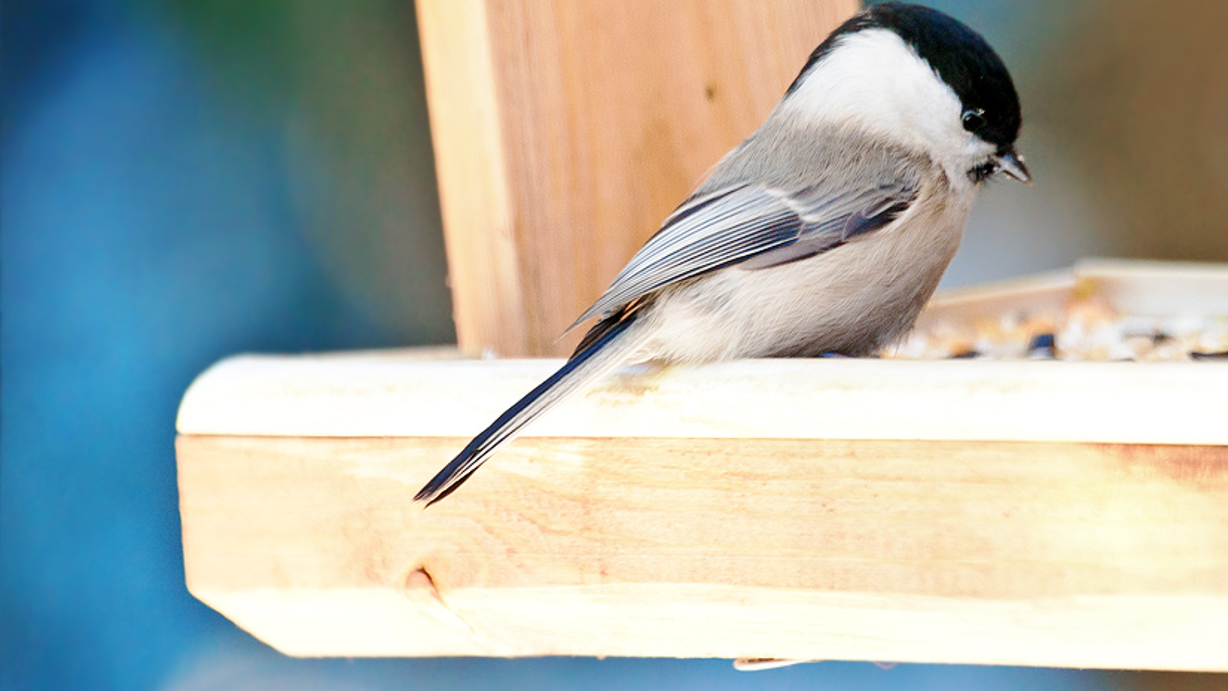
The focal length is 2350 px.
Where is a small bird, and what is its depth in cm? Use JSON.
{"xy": [807, 218], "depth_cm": 35.4}
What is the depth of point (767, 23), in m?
0.424
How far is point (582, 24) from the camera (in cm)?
39.5
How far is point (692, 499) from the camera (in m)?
0.308
